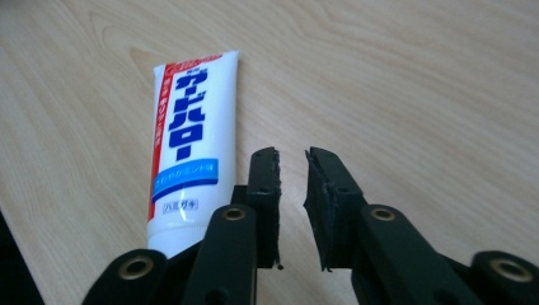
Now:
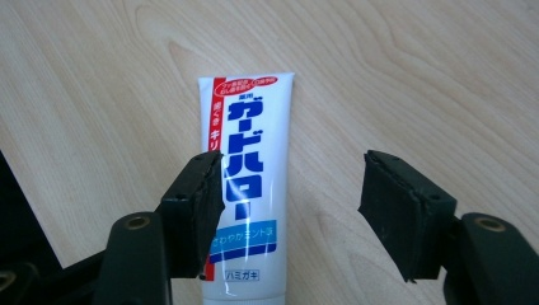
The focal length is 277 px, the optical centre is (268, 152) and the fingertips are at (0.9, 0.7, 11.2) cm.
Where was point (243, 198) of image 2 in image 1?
[185, 143]
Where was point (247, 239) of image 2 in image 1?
[186, 175]
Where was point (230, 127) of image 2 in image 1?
[177, 94]
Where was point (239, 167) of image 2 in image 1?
[183, 121]
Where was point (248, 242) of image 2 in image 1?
[187, 177]
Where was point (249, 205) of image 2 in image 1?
[190, 147]
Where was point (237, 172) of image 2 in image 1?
[180, 125]
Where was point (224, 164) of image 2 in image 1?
[168, 122]
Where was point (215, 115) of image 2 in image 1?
[164, 88]
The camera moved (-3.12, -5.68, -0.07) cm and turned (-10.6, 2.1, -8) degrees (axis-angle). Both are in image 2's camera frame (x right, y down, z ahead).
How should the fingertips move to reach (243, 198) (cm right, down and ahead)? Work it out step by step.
Same point in image 1: (185, 143)
Lens distortion: small
With the camera's turn undone = (185, 143) rotated by (10.6, -2.1, 8) degrees = (177, 78)
Parallax in y = 78 − 198 = -120 px
Pixels from centre = 78 − 152 = -74 px
Depth = (focal length × move down − pixels from centre × move ahead) / parallax = (277 × (-5.68) − (-74) × (-0.07)) / (-120) = (-1573.36 − 5.18) / (-120) = -1578.54 / (-120) = 13.2 cm
Right of the camera = (x − centre x) × depth / focal length = (243 − 268) × 13.2 / 277 = -1.2 cm
Down from the camera = (y − centre y) × depth / focal length = (198 − 152) × 13.2 / 277 = 2.2 cm
Offset = (right, down, depth) − fingertips = (-1.2, 2.2, 13.2) − (0.9, 0.7, 11.2) = (-2.1, 1.5, 2.0) cm
Between the fingers? no
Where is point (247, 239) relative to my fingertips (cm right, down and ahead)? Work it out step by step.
Same point in image 1: (186, 175)
Lens distortion: small
With the camera's turn undone = (186, 175) rotated by (10.6, -2.1, 8) degrees = (175, 111)
Parallax in y = 111 − 239 = -128 px
Pixels from centre = 111 − 152 = -41 px
Depth = (focal length × move down − pixels from centre × move ahead) / parallax = (277 × (-5.68) − (-41) × (-0.07)) / (-128) = (-1573.36 − 2.87) / (-128) = -1576.23 / (-128) = 12.3 cm
Right of the camera = (x − centre x) × depth / focal length = (247 − 268) × 12.3 / 277 = -0.9 cm
Down from the camera = (y − centre y) × depth / focal length = (239 − 152) × 12.3 / 277 = 3.9 cm
Offset = (right, down, depth) − fingertips = (-0.9, 3.9, 12.3) − (0.9, 0.7, 11.2) = (-1.8, 3.2, 1.1) cm
Between the fingers? no
